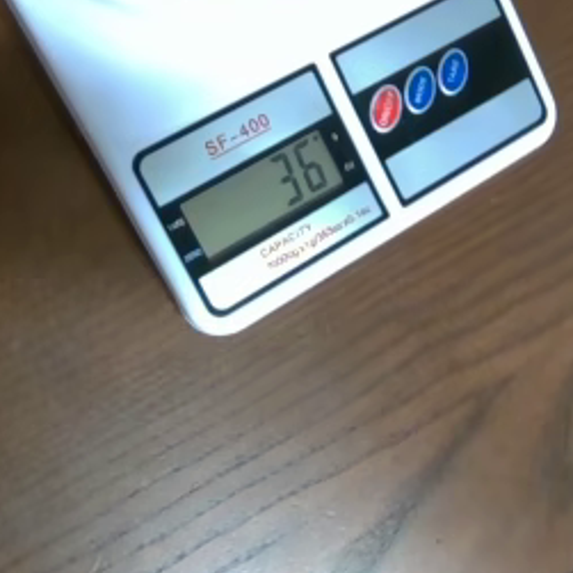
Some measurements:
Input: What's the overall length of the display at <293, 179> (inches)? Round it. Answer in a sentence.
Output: A ruler laid along the display at <293, 179> would read about 2in.
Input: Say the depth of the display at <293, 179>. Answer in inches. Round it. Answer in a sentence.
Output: The display at <293, 179> is at a depth of 9in.
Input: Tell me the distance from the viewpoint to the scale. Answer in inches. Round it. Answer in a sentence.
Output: The scale sits 9in from the camera.
